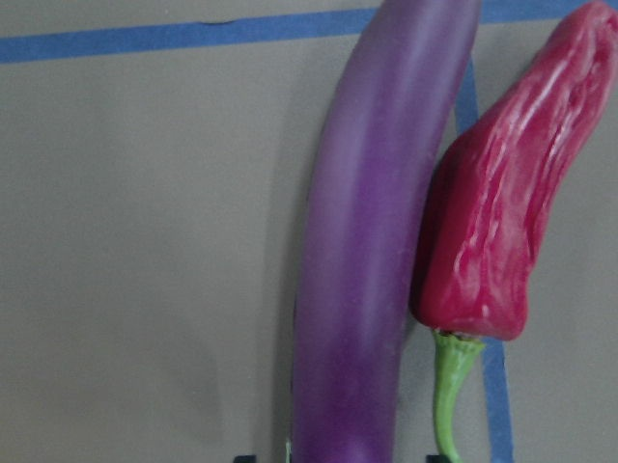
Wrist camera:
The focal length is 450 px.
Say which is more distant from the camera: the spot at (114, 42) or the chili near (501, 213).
The spot at (114, 42).
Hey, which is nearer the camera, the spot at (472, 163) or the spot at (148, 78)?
The spot at (472, 163).
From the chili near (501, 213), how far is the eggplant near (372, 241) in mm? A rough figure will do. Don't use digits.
Forty-four millimetres.
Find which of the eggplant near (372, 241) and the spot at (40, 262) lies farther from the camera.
The spot at (40, 262).
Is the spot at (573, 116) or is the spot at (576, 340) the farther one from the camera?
The spot at (576, 340).
